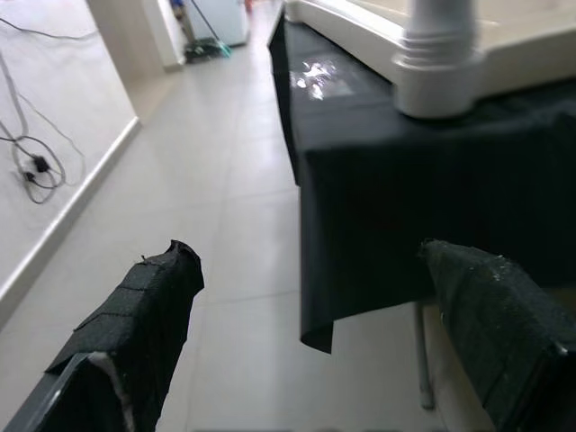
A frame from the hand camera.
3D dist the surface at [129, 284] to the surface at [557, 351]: 0.08 m.
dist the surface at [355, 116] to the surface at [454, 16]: 0.10 m.
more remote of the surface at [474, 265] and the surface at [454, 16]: The surface at [454, 16].
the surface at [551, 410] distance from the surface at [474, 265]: 0.03 m.
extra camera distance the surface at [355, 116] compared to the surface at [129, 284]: 0.22 m.
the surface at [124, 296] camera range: 0.07 m.
